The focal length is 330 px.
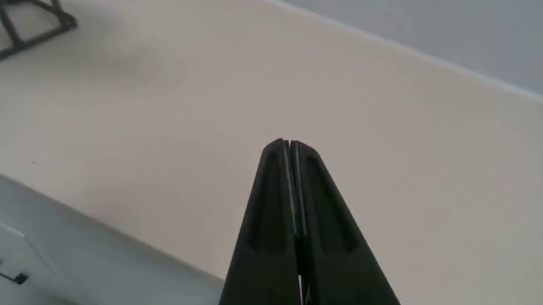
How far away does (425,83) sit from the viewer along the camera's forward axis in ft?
1.75

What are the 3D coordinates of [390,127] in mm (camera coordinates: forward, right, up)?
(459, 164, 35)

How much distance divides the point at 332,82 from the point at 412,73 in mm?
140

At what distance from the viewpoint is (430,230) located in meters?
0.36

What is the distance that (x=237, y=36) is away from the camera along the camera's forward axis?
1.901 feet

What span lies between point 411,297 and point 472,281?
6.9 centimetres

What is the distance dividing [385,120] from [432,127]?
66 mm

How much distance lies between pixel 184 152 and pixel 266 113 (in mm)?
126

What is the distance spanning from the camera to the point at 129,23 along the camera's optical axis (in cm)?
58.3

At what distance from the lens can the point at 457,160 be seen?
0.43 metres

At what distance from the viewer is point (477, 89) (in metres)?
0.53

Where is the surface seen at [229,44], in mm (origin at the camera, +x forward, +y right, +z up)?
(561, -72, 183)

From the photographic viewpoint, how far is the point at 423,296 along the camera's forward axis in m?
0.31

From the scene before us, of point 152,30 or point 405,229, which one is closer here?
point 405,229

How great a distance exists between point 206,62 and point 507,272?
47.2 centimetres

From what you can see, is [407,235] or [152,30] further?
[152,30]

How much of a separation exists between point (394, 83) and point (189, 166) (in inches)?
13.60

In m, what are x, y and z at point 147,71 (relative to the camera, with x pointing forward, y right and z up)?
(0.504, -0.190, 0.124)

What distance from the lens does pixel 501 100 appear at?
0.52 meters

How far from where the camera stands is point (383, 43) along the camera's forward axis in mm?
597
